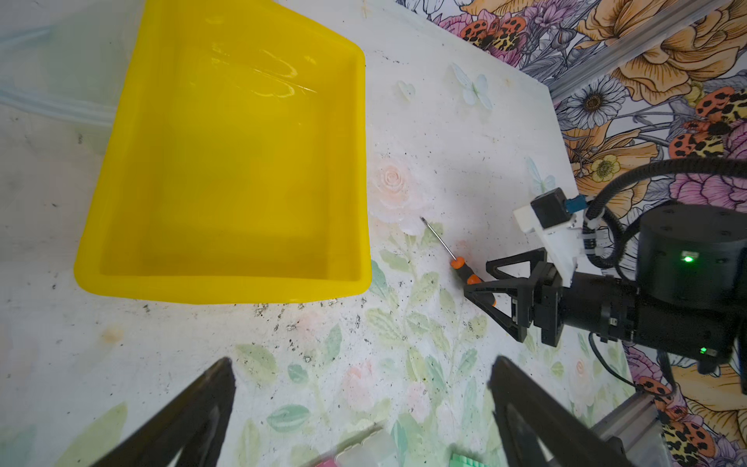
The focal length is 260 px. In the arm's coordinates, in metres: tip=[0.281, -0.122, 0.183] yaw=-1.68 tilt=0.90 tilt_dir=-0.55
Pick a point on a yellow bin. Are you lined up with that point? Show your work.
Yellow bin: pixel (222, 289)
Where the gripper would land if lowered straight down: (273, 343)
Offset right in the picture ~ -0.048 m
Offset up in the picture ~ 0.036 m
Picture right, in the arm's axes = (cos(yaw), sin(yaw)) = (cos(-1.68), sin(-1.68)) = (-0.109, -0.994)
Picture up, in the arm's axes = (-sin(yaw), cos(yaw)) = (0.994, -0.109)
Move = offset right * picture right + offset up * picture up = -0.048 * (-0.109, -0.994) + 0.036 * (0.994, -0.109) = (0.041, 0.044) m
Target = tip + move = (0.281, -0.122) + (0.041, 0.044) = (0.322, -0.078) m
Length of the move = sqrt(0.041**2 + 0.044**2) = 0.060 m
Lined up (within 0.02 m)? 0.060 >= 0.02, so no
